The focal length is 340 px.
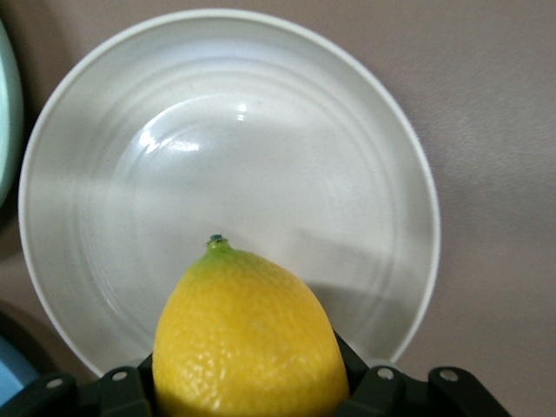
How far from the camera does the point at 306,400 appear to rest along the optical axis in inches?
3.62

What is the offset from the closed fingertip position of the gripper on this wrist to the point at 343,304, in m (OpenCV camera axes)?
(0.043, -0.012, 0.006)

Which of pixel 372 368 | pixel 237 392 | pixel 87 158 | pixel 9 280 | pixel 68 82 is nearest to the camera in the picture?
pixel 237 392

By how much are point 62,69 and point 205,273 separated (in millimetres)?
141

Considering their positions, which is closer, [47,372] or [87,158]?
[87,158]

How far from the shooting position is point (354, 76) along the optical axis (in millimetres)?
135

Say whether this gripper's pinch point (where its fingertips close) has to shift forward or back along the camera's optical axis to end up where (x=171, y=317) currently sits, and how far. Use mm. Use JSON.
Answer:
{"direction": "back", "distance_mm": 55}

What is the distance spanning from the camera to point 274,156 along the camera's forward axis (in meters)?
0.161

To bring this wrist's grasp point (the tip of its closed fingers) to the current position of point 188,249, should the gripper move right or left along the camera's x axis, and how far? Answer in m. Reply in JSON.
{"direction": "left", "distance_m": 0.038}

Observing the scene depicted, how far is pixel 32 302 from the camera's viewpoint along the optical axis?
20.6 centimetres

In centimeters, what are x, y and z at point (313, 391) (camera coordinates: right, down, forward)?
(0.9, 5.1, 9.4)

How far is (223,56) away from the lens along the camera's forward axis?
149 mm

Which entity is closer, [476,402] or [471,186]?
[476,402]

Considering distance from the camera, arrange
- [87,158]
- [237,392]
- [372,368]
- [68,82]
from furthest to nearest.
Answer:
[87,158] → [68,82] → [372,368] → [237,392]

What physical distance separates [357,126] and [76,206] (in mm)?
146

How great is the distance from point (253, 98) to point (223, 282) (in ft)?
0.291

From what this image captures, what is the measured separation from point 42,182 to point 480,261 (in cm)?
21.7

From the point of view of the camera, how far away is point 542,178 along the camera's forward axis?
153 millimetres

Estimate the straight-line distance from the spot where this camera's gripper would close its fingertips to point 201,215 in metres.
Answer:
0.065

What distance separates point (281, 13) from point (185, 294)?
131mm

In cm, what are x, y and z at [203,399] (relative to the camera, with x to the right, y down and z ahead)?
(-2.0, 5.0, 8.8)

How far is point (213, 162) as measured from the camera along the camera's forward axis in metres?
0.166

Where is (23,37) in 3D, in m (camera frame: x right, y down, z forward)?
(-0.133, -0.089, 0.173)

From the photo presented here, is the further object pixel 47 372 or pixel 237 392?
pixel 47 372

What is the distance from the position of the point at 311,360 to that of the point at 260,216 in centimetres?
8.3

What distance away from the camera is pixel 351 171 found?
0.156 meters

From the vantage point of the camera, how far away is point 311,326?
107 mm
